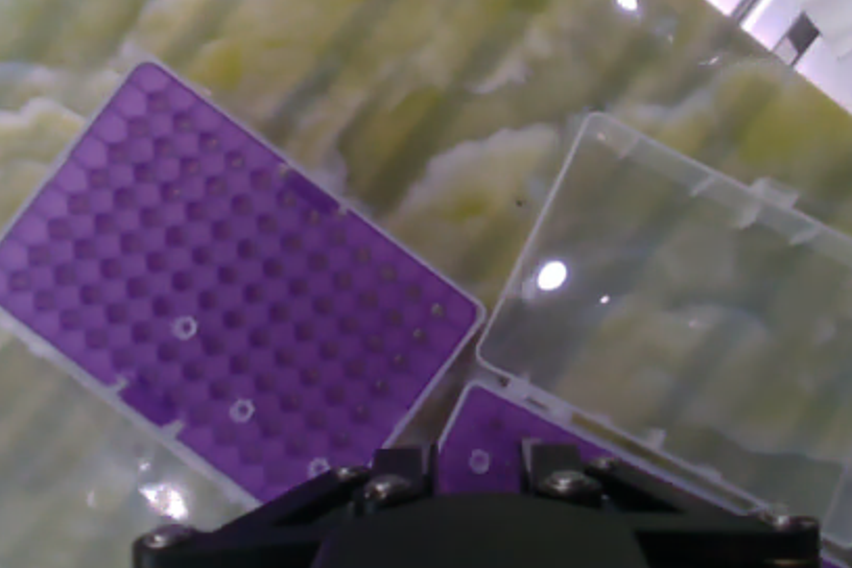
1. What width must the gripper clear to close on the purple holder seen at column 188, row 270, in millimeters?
80 millimeters
